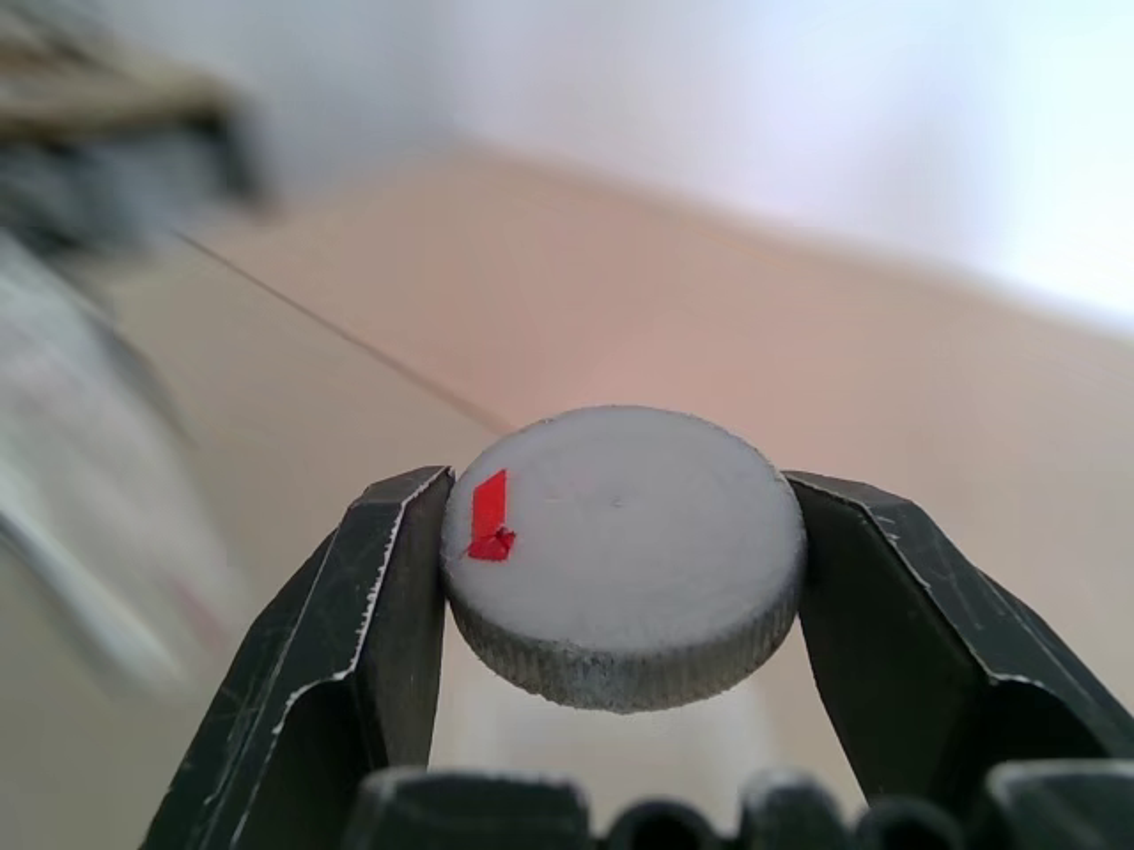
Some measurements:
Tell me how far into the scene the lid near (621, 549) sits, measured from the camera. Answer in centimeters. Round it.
The camera is 9 cm from the lid near (621, 549).
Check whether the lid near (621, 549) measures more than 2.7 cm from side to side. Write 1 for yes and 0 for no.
1
